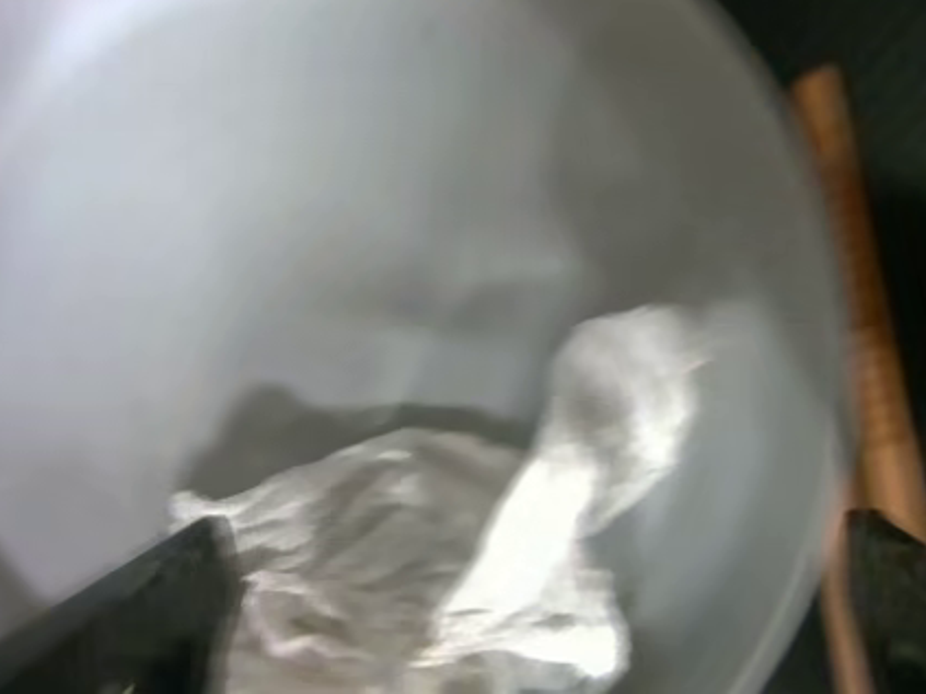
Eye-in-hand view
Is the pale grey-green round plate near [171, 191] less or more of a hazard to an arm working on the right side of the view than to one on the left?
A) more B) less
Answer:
B
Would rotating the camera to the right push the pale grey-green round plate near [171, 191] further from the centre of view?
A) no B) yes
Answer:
B
